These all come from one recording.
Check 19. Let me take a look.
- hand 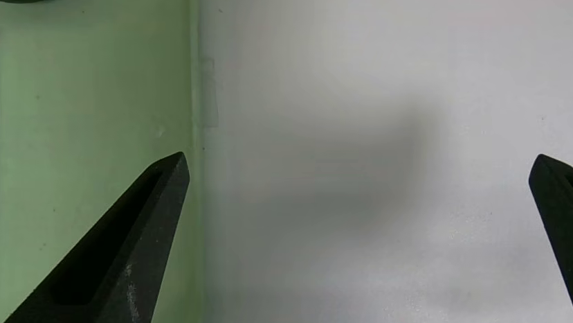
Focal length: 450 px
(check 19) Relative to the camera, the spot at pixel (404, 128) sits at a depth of 0.200 m.
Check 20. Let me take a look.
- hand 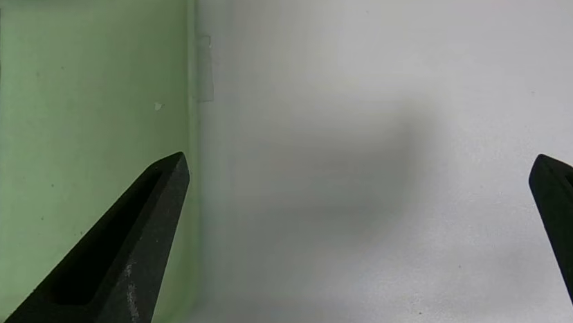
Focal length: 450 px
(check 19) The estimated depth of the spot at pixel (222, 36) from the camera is 0.212 m.
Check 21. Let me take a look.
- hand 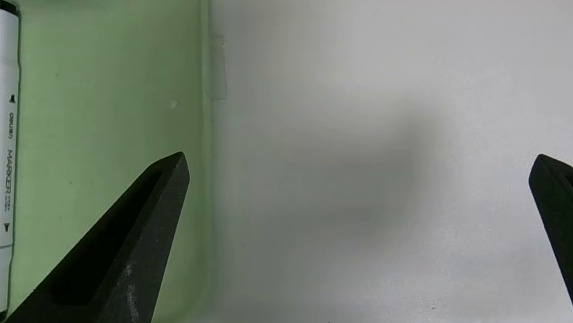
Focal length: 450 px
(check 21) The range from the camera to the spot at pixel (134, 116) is 0.223 m.
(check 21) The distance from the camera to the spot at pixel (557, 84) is 0.198 m.
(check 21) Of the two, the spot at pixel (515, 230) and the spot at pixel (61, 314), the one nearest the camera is the spot at pixel (61, 314).
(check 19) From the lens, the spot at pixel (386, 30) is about 0.205 m away.
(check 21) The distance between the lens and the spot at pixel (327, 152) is 0.211 m.
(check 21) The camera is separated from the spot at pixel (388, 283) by 0.202 m.
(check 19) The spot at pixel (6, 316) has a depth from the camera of 0.215 m.
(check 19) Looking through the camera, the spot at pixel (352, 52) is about 0.205 m away.
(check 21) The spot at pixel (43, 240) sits 0.225 m from the camera.
